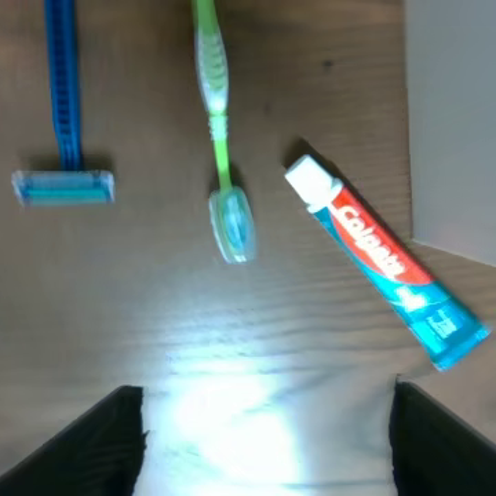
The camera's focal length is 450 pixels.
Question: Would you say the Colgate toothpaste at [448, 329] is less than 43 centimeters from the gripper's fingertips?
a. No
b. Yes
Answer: b

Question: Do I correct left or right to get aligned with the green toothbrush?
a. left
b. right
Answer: a

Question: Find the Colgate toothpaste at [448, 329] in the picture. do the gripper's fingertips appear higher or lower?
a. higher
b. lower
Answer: b

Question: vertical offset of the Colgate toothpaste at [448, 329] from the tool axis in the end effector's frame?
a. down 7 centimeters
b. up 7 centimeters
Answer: a

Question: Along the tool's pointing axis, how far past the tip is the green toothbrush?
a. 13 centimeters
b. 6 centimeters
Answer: a

